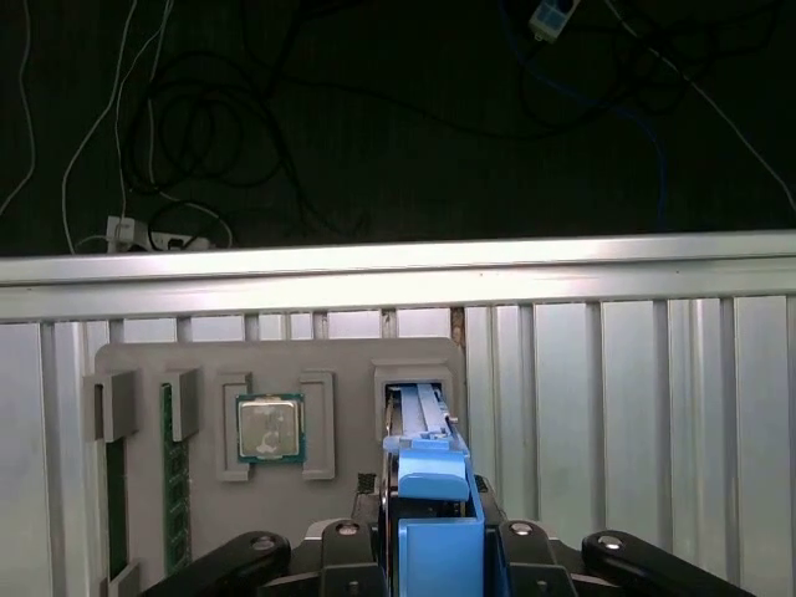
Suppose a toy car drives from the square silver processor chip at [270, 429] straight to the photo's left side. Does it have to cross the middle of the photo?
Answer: no
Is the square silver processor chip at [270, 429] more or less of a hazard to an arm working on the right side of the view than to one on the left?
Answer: less
